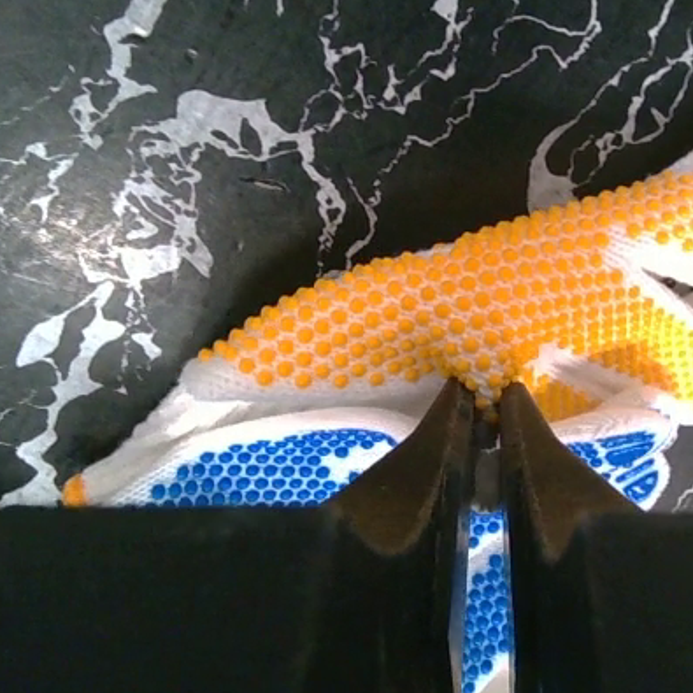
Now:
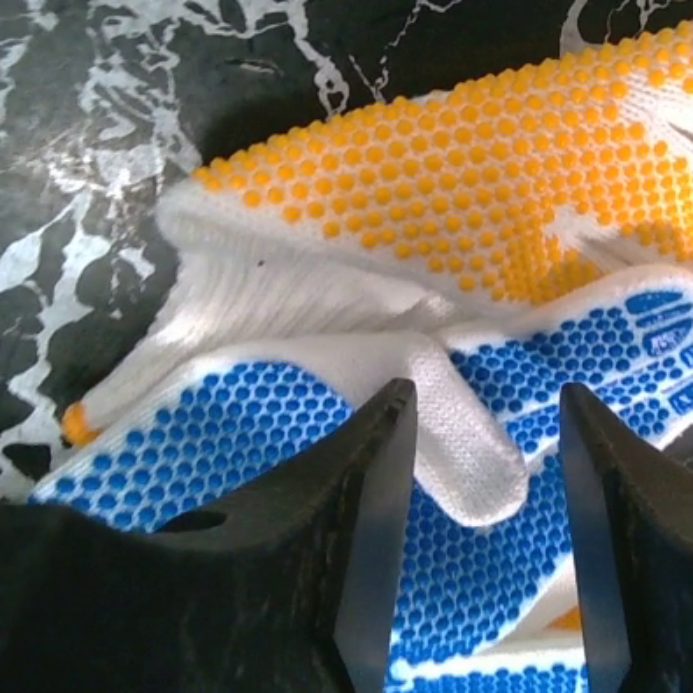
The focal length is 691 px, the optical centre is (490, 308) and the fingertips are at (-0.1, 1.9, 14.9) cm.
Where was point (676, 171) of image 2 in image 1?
[643, 309]
